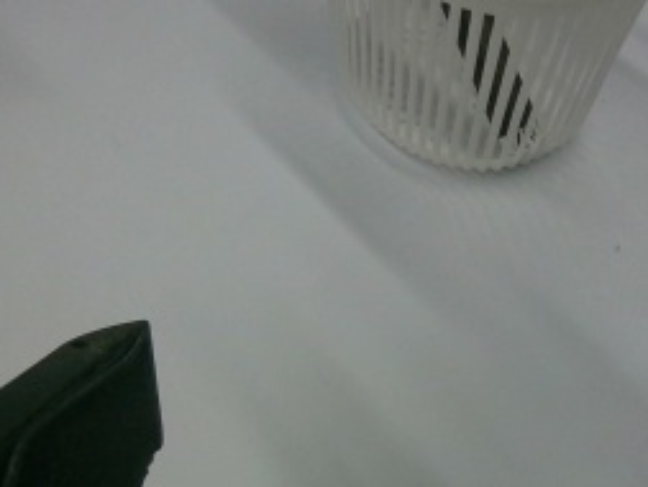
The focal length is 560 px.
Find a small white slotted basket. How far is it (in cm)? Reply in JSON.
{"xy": [475, 73], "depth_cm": 20.5}
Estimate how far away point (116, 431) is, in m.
0.074
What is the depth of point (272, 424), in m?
0.199
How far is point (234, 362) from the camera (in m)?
0.210
